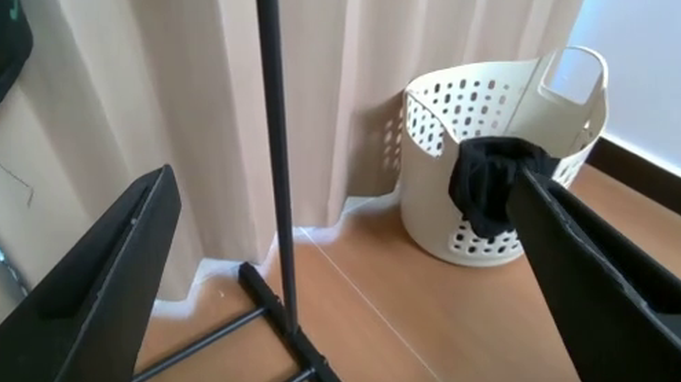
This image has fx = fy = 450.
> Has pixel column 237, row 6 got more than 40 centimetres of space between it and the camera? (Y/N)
Y.
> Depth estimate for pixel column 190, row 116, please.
28.7 inches.
